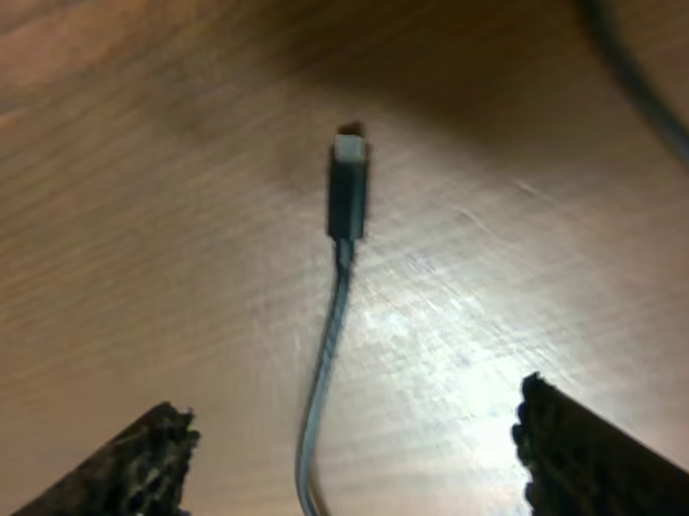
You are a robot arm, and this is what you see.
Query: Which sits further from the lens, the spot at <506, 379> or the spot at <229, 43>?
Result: The spot at <506, 379>
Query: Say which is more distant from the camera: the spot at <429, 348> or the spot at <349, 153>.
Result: The spot at <429, 348>
